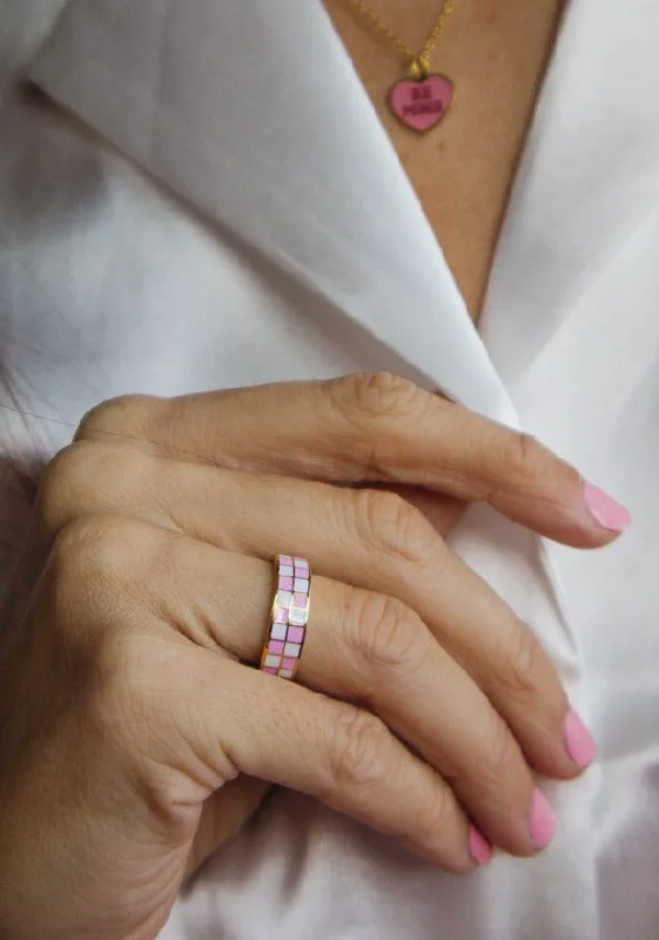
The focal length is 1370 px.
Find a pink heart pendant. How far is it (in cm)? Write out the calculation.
Location: (421, 101)
Edge pixels: (392, 111), (452, 91)
Span in pixels = √((452 - 392)² + (111 - 91)²) = 63 px
Real span ≈ 1.1 cm
Depth = focal length · real span / span in pixels = 1370 · 1.1 / 63 = 23.9 cm
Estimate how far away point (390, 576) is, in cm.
18.6
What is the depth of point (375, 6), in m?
0.254
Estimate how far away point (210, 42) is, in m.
0.224
